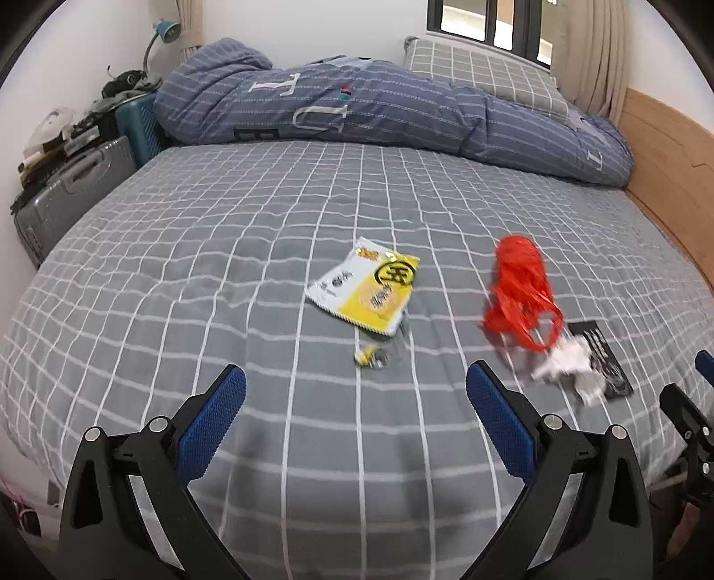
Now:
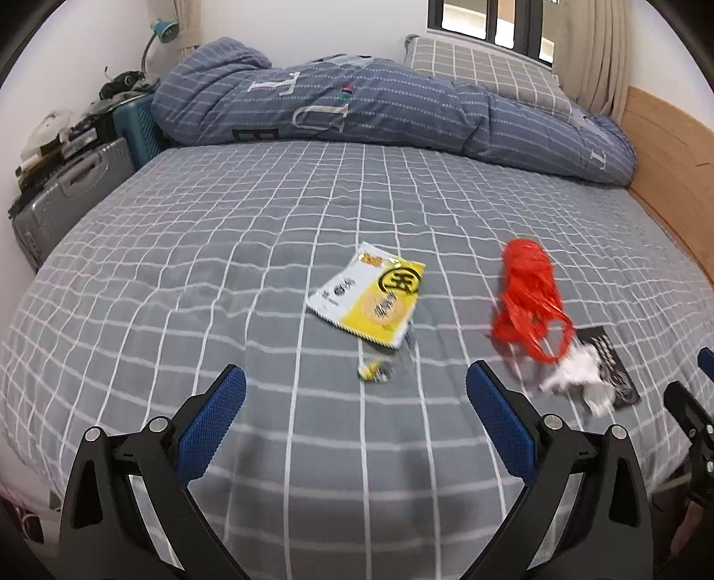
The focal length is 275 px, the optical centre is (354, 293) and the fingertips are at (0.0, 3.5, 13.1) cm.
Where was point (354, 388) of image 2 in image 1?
[351, 373]
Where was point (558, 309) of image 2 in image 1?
[548, 301]
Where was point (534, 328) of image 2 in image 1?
[524, 318]
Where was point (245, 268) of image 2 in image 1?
[247, 261]
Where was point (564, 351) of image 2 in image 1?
[554, 340]
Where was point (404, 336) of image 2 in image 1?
[398, 325]
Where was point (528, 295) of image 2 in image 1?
[519, 287]
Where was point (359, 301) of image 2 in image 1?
[356, 292]
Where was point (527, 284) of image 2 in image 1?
[518, 277]
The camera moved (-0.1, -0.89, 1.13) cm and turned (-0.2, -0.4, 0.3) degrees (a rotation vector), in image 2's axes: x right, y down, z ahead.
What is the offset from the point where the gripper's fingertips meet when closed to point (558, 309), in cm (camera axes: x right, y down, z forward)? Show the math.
Same point in image 1: (548, 301)
Lens distortion: too large to triangulate
Estimated depth: about 18.4 cm
Right of the camera: about 17.1 cm
Down from the camera: about 1.4 cm
Offset = (right, down, depth) - fingertips = (17.1, 1.4, 18.4) - (0.0, 3.5, 13.1) = (17.1, -2.1, 5.3) cm
Between the fingers? no
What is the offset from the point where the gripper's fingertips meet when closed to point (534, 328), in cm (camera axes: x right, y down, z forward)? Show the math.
Same point in image 1: (524, 318)
Lens distortion: too large to triangulate
Estimated depth: about 19.0 cm
Right of the camera: about 14.8 cm
Down from the camera: about 2.9 cm
Offset = (right, down, depth) - fingertips = (14.8, 2.9, 19.0) - (0.0, 3.5, 13.1) = (14.8, -0.6, 5.9) cm
Between the fingers? no
